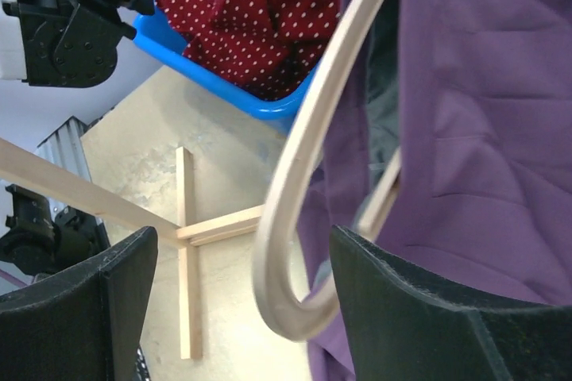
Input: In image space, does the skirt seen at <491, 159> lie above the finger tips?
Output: yes
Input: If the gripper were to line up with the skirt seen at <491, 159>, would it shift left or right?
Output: right
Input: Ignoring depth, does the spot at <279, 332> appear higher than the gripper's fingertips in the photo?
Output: no
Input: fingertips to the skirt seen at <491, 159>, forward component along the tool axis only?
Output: 4.1 in
